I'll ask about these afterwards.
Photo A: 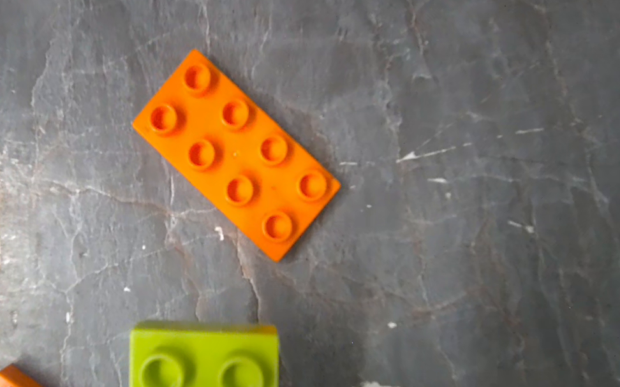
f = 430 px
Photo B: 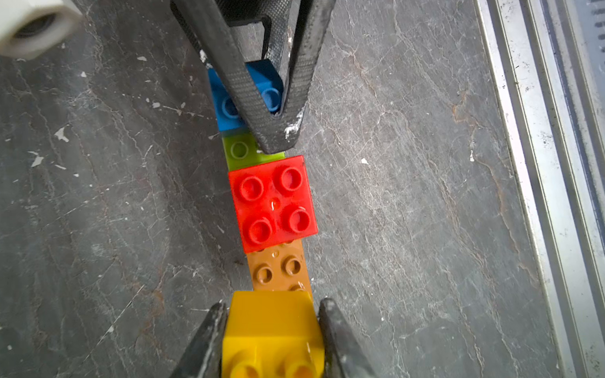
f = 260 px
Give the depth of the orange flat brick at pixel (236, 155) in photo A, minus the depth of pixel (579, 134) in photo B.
-4.5 inches.
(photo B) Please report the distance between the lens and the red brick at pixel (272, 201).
4.9 inches.
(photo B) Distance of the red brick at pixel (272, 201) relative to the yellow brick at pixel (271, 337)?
2.2 inches.
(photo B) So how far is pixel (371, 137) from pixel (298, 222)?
4.8 inches.
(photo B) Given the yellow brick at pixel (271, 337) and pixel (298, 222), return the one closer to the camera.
The yellow brick at pixel (271, 337).
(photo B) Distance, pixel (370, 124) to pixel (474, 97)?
3.7 inches.
